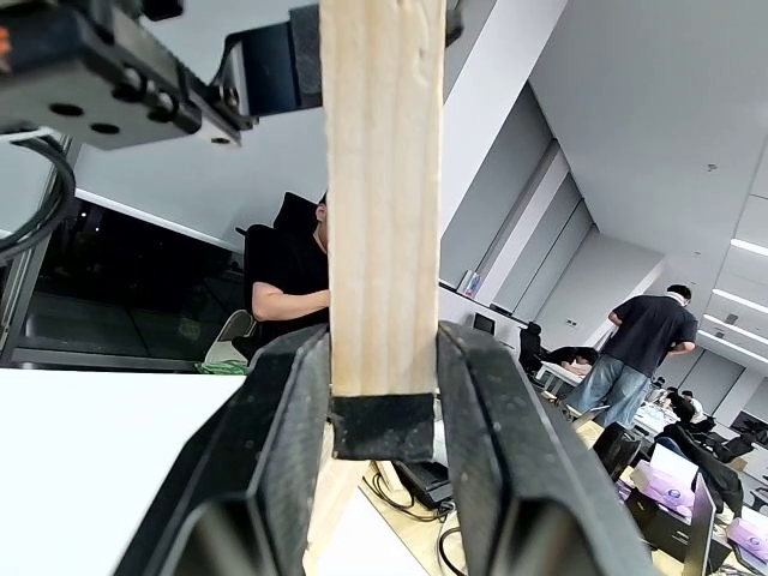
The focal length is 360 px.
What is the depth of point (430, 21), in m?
0.09
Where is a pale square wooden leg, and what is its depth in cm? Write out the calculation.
Pixel: (377, 181)
Edges: (329, 230), (438, 230)
Size in pixels = 438 − 329 = 109 px
True size ≈ 2.9 cm
Depth = focal length × true size ÷ size in pixels = 360 × 2.9 ÷ 109 = 9.6 cm
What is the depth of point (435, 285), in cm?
9.7
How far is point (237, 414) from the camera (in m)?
0.06
